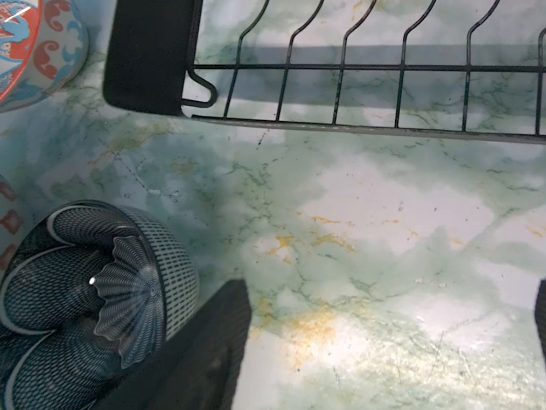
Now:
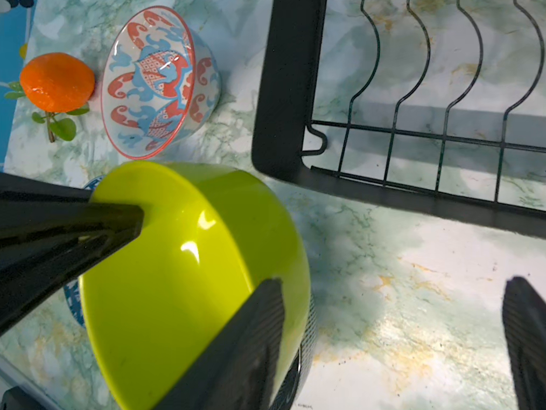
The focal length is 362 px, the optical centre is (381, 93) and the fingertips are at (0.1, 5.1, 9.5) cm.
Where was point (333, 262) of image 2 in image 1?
[223, 230]
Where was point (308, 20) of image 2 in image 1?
out of view
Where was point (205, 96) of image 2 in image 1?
[60, 45]
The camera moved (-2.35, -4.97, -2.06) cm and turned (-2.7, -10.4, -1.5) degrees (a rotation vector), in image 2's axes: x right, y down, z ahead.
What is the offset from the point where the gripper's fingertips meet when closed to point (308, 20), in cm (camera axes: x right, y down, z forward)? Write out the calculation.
Match in image 1: out of view, so can't triangulate
Depth ≈ 25.9 cm
Right of the camera ≈ -5.2 cm
Down from the camera ≈ -4.9 cm
From the fingertips = (right, down, depth) - fingertips = (-5.2, -4.9, 25.9) - (0.1, 5.1, 9.5) = (-5.3, -10.0, 16.4) cm
Between the fingers? no
